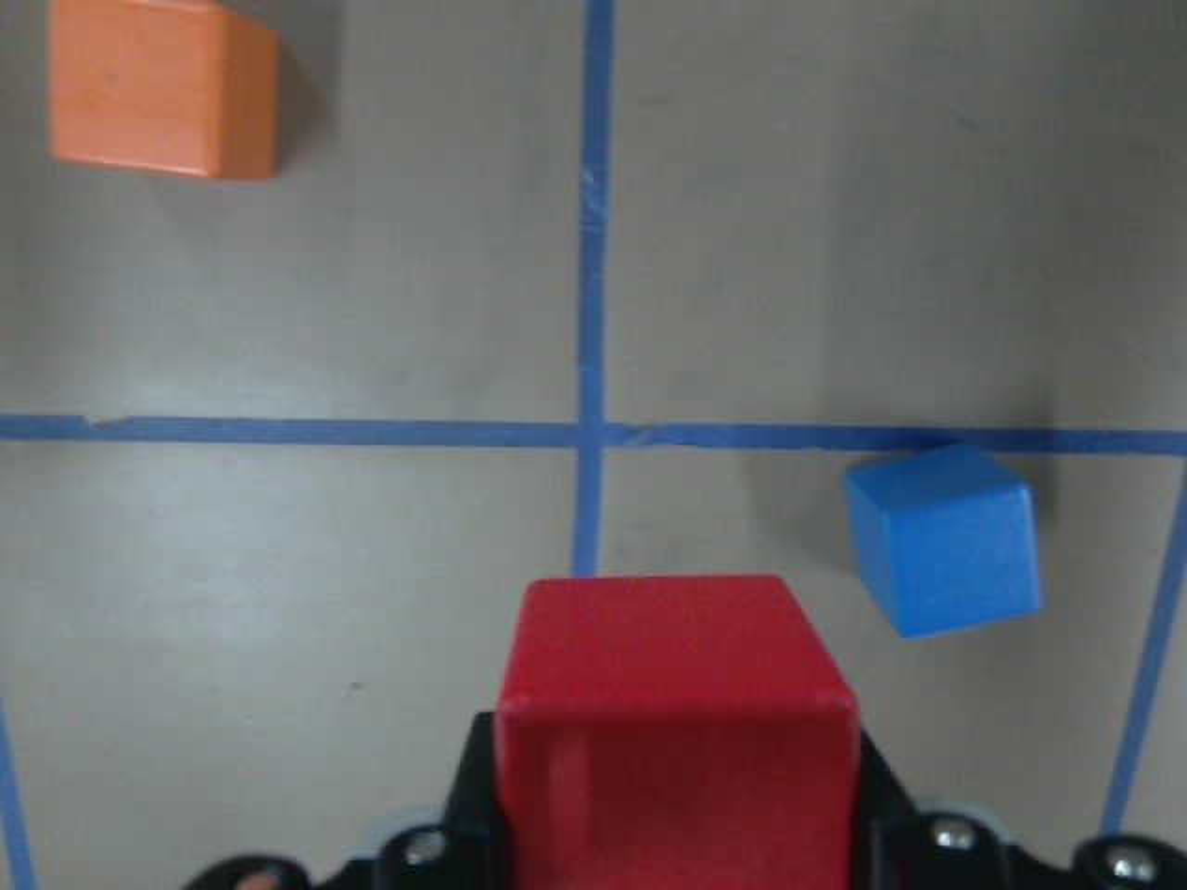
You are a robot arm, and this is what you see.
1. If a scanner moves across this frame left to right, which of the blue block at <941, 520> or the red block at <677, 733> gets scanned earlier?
The red block
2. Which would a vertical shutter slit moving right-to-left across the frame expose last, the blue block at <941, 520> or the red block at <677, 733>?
The red block
